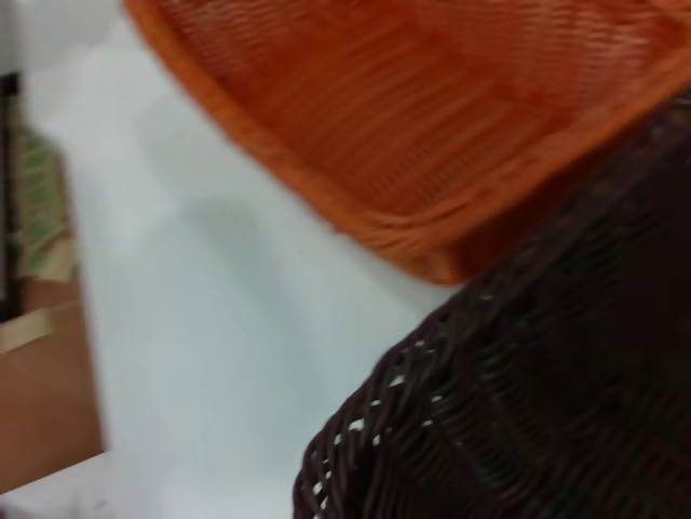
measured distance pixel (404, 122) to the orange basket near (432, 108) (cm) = 2
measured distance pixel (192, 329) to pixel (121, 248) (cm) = 8
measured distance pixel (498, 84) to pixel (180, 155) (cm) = 21
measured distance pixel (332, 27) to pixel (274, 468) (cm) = 30
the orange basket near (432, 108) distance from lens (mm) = 397
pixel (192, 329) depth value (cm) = 35
